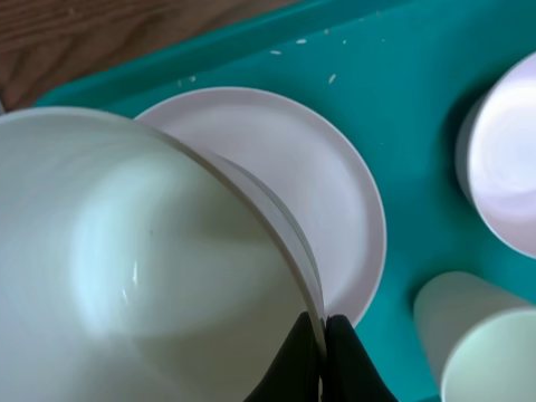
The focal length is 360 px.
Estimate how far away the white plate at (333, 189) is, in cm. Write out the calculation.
Physical span: about 15.3 cm
Edges: (204, 89), (382, 272)
Apparent span = sqrt((382 - 204)^2 + (272 - 89)^2) = 255 px
Distance from the camera = focal length * physical span / apparent span = 360 * 15.3 / 255 = 21.6 cm
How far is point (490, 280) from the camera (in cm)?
25.8
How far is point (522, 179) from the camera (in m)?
0.24
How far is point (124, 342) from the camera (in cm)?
14.3
